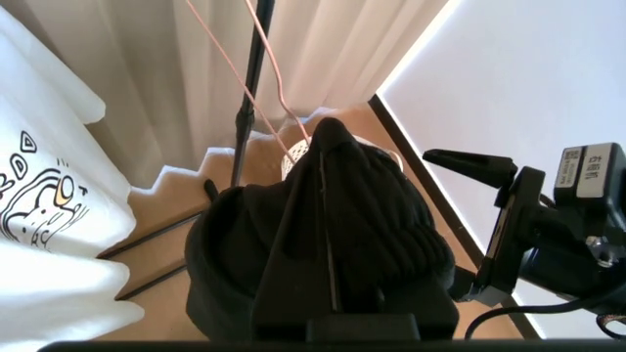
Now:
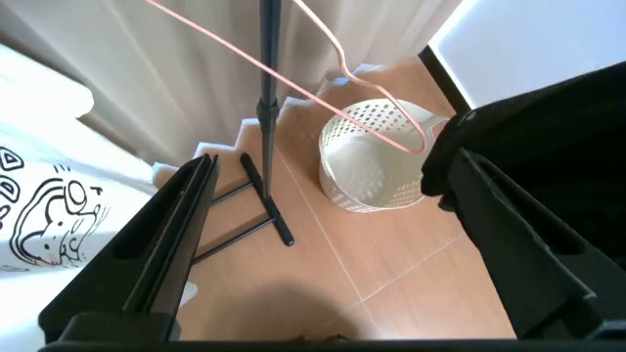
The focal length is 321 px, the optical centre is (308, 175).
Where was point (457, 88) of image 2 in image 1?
[401, 131]
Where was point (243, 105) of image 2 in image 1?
[209, 134]
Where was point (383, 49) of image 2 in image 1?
[338, 94]
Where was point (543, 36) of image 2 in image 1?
[464, 90]
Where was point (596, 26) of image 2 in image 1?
[498, 85]
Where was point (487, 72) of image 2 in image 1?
[424, 118]
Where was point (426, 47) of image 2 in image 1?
[375, 95]
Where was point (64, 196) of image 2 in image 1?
[56, 186]
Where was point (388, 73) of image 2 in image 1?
[342, 117]
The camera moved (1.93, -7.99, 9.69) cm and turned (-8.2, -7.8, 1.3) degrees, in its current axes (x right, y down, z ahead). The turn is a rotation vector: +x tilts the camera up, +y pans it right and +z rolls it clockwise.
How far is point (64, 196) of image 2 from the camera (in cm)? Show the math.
In image 1: (56, 186)
Lens distortion: small
With the camera's turn undone = (56, 186) rotated by (8.2, 7.8, -1.3) degrees = (119, 146)
Parallax in x = 119 - 64 = 55 px
Pixels from centre = 119 - 308 = -189 px
Depth = (focal length * move right - pixels from centre * move ahead) / parallax = (321 * 1.93 - (-189) * 9.69) / 55 = (619.53 - (-1831.41)) / 55 = 2450.94 / 55 = 44.6 cm
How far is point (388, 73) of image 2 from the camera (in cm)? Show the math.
In image 1: (342, 117)
Lens distortion: small
With the camera's turn undone = (342, 117) rotated by (8.2, 7.8, -1.3) degrees = (387, 64)
Parallax in y = 64 - 73 = -9 px, too small to triangulate
Depth by eye ≈ 151.6 cm
